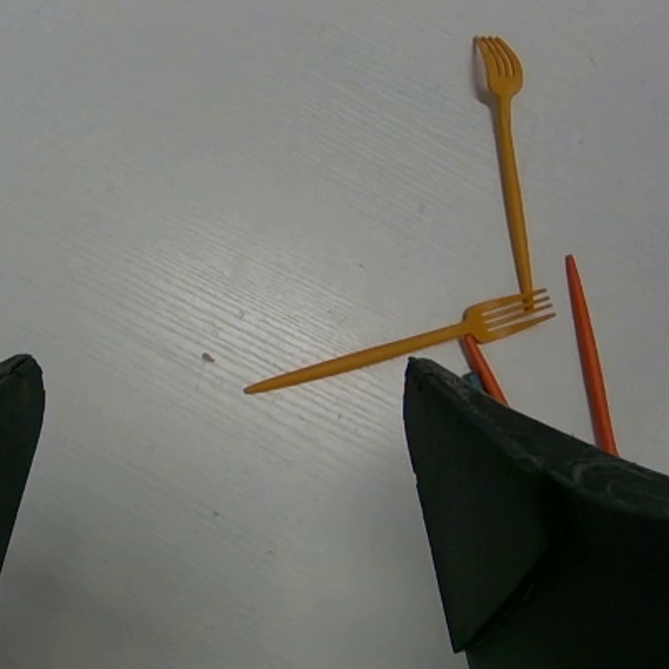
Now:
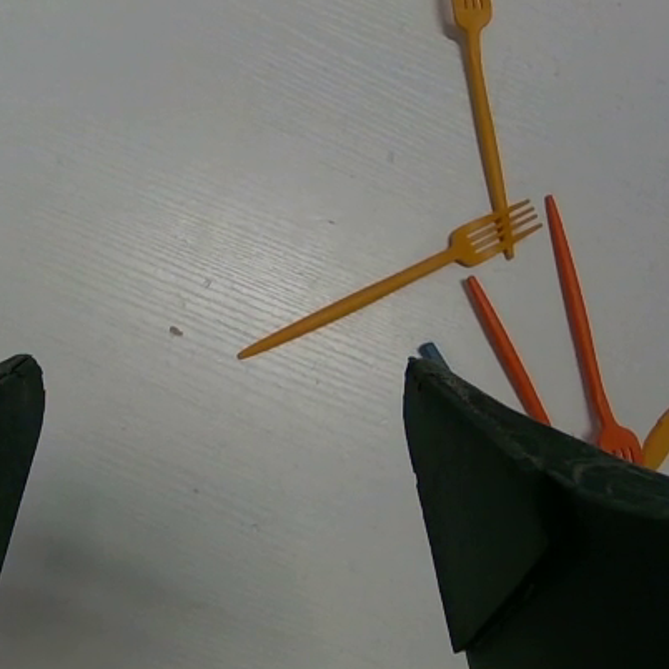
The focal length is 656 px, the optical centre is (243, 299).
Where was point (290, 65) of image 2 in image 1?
[331, 116]
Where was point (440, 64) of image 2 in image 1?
[471, 125]
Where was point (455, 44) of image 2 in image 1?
[487, 108]
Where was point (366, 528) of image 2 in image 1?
[379, 564]
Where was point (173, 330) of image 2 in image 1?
[206, 356]
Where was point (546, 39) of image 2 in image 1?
[572, 109]
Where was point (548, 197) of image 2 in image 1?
[568, 256]
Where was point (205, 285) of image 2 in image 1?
[239, 316]
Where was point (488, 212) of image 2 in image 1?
[511, 266]
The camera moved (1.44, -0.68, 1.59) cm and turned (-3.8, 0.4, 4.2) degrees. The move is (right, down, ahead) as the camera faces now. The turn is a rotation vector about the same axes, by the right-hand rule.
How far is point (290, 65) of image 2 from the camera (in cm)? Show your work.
In image 1: (331, 116)
Lens distortion: small
Corrected for the turn = (331, 116) rotated by (3.8, -0.4, -4.2) degrees = (313, 62)
Parallax in x = 313 - 290 = 23 px
Pixels from centre = 313 - 243 = 70 px
Depth = (focal length * move right - pixels from centre * move ahead) / parallax = (656 * 1.44 - 70 * 1.59) / 23 = (944.64 - 111.3) / 23 = 833.34 / 23 = 36.2 cm
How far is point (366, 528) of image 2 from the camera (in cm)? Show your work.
In image 1: (379, 564)
Lens distortion: small
Corrected for the turn = (379, 564) rotated by (3.8, -0.4, -4.2) degrees = (388, 504)
Parallax in y = 504 - 528 = -24 px
Pixels from centre = 504 - 299 = 205 px
Depth = (focal length * move down - pixels from centre * move ahead) / parallax = (656 * (-0.68) - 205 * 1.59) / (-24) = (-446.08 - 325.95) / (-24) = -772.03 / (-24) = 32.2 cm
